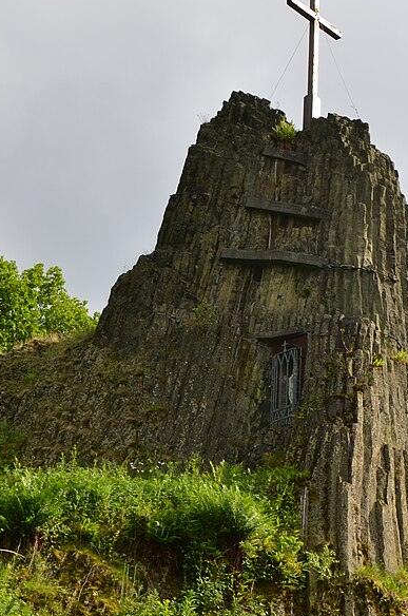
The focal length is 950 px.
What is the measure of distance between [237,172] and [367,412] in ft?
27.8

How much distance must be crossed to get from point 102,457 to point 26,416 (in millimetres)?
2231

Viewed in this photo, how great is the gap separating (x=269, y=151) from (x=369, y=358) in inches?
301

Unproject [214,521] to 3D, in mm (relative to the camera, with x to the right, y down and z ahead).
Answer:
(172, 3277, 14697)

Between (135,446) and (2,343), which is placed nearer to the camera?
(135,446)

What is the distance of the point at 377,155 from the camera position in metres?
24.7

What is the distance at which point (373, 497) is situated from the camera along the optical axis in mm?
16829

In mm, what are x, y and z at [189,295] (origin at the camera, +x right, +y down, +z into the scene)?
(-331, -285, 22201)

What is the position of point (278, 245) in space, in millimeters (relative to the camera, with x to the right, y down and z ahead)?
(1783, -1491, 22465)

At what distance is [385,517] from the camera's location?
16.5 m

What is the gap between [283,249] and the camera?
73.1ft

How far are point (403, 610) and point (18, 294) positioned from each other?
1702 centimetres

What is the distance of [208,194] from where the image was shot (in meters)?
23.8

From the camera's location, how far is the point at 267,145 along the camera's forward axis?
2447 centimetres

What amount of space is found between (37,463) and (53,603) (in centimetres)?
690

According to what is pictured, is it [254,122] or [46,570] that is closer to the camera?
[46,570]

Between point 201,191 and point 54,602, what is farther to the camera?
point 201,191

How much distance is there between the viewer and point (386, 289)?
2135 cm

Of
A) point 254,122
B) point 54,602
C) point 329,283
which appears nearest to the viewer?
point 54,602

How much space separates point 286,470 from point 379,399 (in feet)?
8.79

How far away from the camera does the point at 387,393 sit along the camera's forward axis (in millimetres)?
18797

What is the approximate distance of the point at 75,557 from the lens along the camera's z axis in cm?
1389

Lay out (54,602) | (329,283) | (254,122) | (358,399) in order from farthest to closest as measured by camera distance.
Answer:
(254,122)
(329,283)
(358,399)
(54,602)
